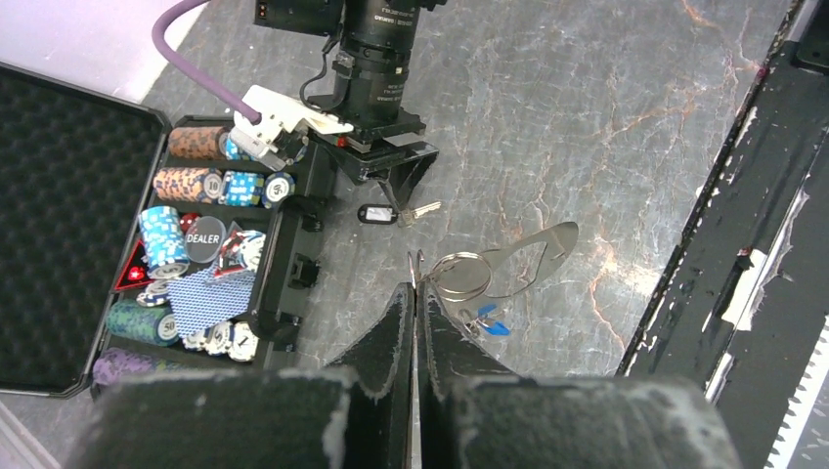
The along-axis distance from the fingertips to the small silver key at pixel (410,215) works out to 22.6 centimetres.
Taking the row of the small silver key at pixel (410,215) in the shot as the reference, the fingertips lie below it.
